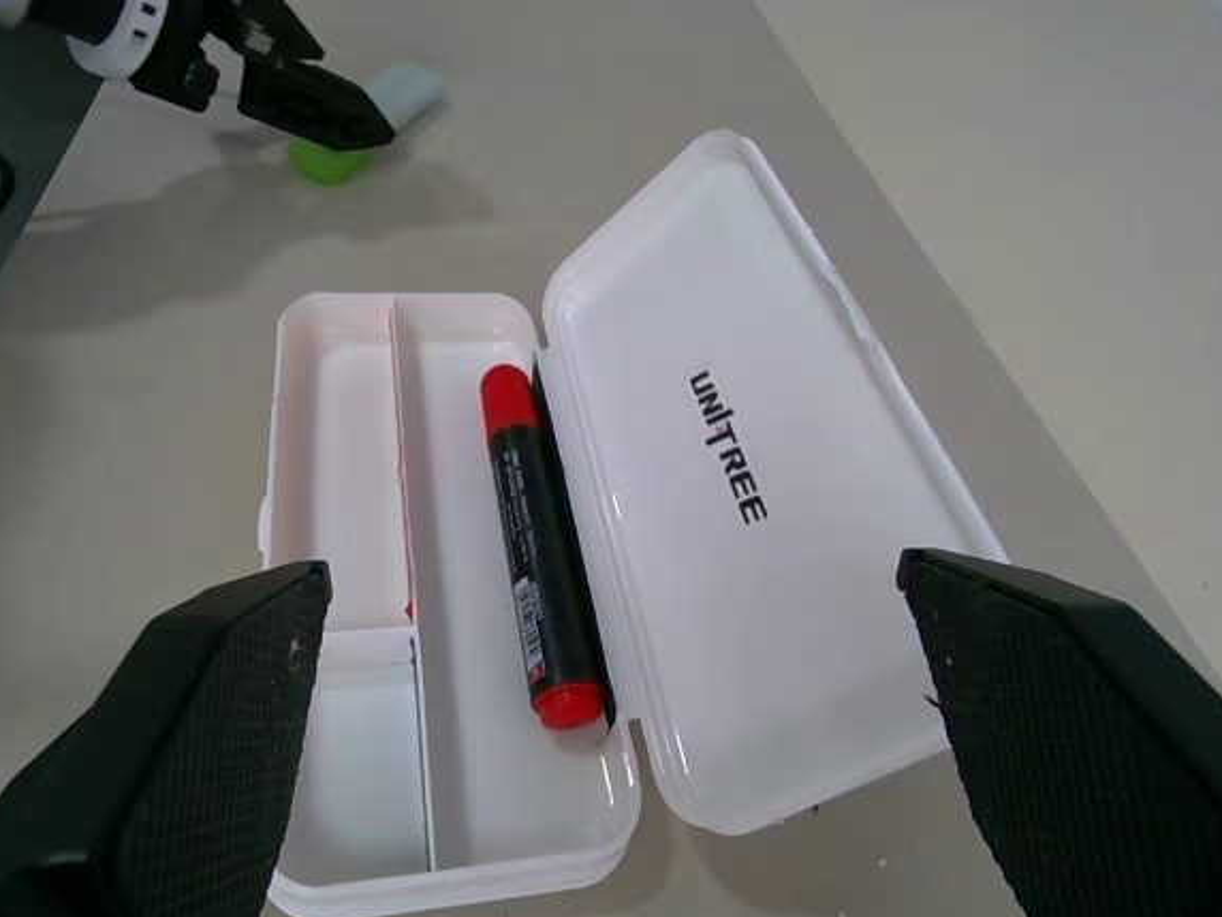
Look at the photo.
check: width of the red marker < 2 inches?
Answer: Yes.
